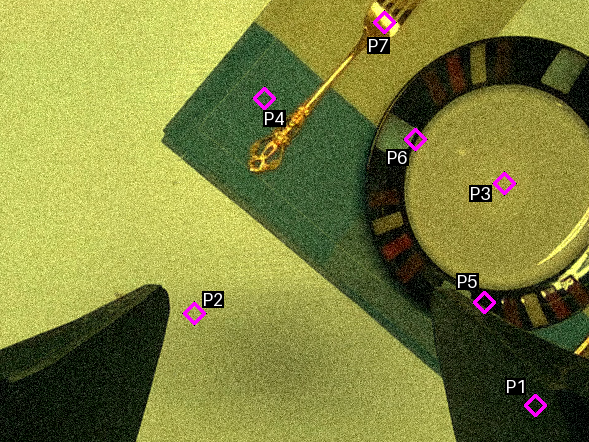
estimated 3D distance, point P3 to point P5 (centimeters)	9.5
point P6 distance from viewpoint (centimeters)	36.8
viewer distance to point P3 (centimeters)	37.6
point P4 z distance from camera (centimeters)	38.1
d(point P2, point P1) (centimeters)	34.2
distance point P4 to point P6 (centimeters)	12.0
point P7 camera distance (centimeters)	37.6
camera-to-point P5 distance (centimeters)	37.2
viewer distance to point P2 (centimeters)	39.3
